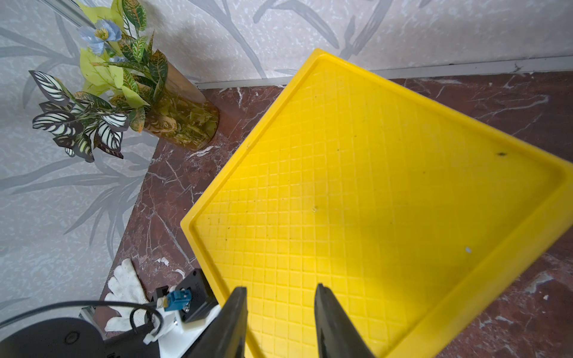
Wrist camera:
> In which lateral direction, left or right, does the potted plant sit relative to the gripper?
left
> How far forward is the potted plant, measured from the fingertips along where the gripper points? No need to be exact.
approximately 37 cm
